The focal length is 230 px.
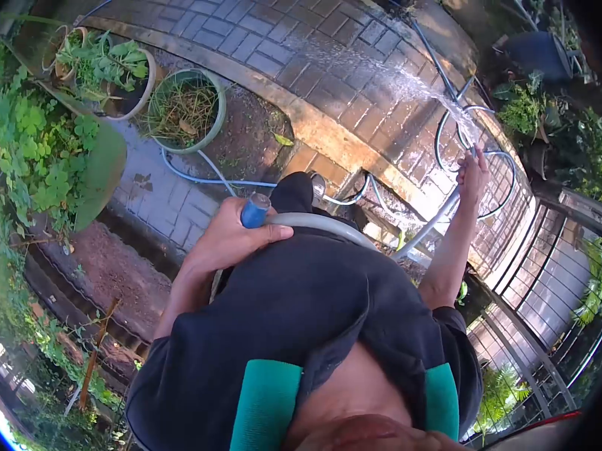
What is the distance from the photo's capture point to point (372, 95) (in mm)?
1058

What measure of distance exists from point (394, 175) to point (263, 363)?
50.62 inches

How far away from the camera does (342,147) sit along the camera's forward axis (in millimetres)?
1172

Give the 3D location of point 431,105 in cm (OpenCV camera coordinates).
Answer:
(77.9, -69.2, 105.9)

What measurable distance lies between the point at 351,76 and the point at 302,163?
555 mm

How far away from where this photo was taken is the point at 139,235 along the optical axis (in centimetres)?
128.2

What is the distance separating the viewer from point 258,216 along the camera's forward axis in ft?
0.824

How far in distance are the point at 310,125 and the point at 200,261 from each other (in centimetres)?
105.5

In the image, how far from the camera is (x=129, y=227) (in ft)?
4.221

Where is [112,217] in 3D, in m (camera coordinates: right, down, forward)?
(-1.375, -0.053, 1.277)

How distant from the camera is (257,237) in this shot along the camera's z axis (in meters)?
0.260

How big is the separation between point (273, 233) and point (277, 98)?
40.10 inches

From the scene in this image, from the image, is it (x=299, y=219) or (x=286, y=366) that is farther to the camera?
(x=299, y=219)

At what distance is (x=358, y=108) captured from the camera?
3.600ft

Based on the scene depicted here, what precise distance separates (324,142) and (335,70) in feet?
1.324

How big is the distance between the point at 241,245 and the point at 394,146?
1.180m

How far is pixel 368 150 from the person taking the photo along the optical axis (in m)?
1.171

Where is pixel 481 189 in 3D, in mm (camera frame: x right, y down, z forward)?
(379, -72, 370)

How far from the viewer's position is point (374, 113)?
1.102 meters
